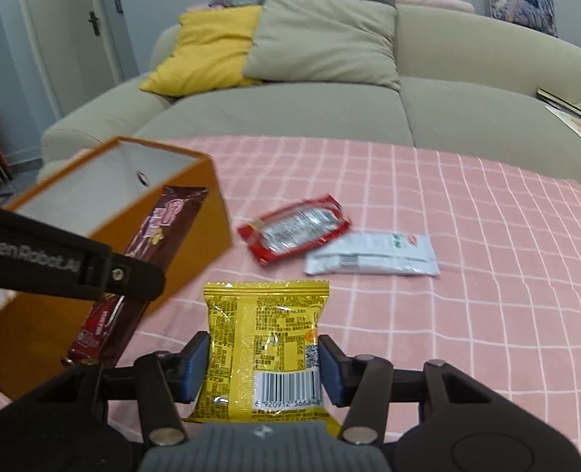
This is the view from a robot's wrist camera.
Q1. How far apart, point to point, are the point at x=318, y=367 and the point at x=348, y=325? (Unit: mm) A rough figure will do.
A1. 158 millimetres

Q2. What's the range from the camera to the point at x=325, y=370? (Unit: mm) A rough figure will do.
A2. 114 millimetres

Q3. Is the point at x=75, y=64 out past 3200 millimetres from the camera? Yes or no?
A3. no

